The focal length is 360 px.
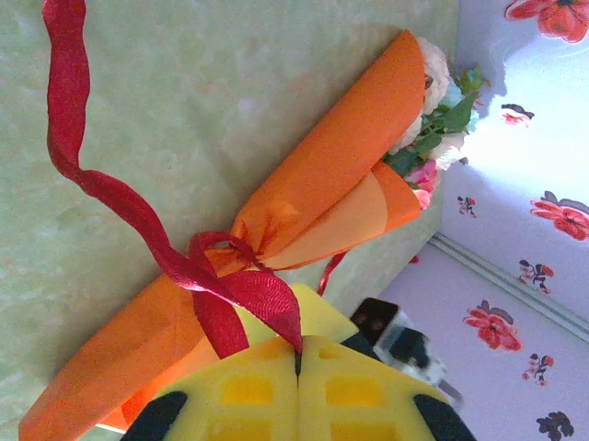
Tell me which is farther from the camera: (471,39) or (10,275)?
(471,39)

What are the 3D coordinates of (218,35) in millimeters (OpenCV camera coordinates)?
(-53, -130, 252)

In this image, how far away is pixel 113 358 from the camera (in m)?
0.275

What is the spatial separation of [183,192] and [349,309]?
51.9 cm

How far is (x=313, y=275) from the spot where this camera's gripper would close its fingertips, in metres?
0.454

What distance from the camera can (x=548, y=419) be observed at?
670mm

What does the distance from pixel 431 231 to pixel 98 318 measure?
2.346ft

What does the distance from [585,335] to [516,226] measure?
0.907 ft

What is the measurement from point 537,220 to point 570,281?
0.515 ft

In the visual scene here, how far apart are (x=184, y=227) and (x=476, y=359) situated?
2.305 feet

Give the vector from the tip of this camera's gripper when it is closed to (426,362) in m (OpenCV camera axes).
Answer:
(0.093, 0.072, 0.161)

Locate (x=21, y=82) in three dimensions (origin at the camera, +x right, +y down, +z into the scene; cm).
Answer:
(-14.7, -7.4, 19.2)

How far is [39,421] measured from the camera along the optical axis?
25.3 centimetres

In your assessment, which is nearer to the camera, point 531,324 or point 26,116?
point 26,116

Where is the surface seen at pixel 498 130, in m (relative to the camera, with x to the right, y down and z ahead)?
(0.299, -0.131, 0.527)

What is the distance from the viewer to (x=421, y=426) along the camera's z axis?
5.5cm

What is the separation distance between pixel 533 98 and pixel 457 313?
512 mm

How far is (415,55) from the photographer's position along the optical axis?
1.137 feet

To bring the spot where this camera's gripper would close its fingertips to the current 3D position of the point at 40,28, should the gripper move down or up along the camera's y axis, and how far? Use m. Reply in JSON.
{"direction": "up", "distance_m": 0.129}

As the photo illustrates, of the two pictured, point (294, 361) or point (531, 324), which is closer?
point (294, 361)

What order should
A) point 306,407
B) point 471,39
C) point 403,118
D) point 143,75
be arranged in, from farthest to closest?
point 471,39 > point 403,118 > point 143,75 > point 306,407

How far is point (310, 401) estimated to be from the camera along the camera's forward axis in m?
0.062

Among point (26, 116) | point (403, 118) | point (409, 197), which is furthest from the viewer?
point (409, 197)

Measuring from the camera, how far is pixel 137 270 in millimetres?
314

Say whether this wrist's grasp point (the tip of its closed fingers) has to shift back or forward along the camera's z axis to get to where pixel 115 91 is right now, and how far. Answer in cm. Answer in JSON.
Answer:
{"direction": "forward", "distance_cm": 13.1}

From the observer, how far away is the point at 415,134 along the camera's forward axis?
39.4 centimetres

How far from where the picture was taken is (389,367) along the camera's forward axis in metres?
0.073
